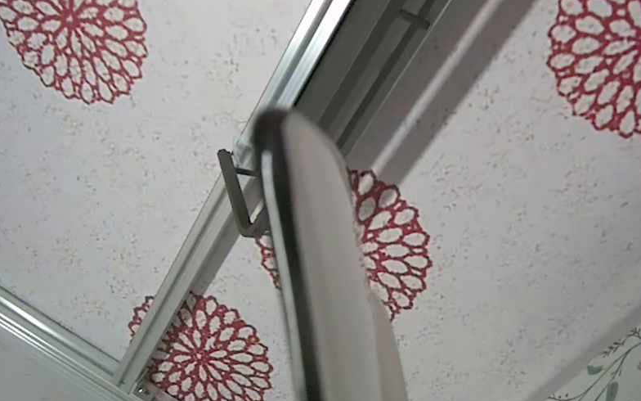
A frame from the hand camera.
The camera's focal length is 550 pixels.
Verify: the spot at x=201, y=69 has smaller depth from the camera than the spot at x=338, y=34.
1. No
2. Yes

1

What's the distance from my viewpoint to the spot at x=193, y=47?
1. 81.4 cm
2. 57.9 cm
3. 41.2 cm
4. 29.3 cm

2

what is distance of the spot at x=77, y=278 to the camera
1. 78.3 cm
2. 44.1 cm

1

What distance separates the spot at x=614, y=307 from the camera?
1. 79.2 cm
2. 55.4 cm

2

Checking: how far is the spot at x=535, y=79 from my camera right now?
1. 80.1 cm
2. 49.3 cm
3. 18.7 cm
4. 30.3 cm

2

is the spot at x=495, y=210 further away than 42 cm from cam
1. Yes
2. No

1

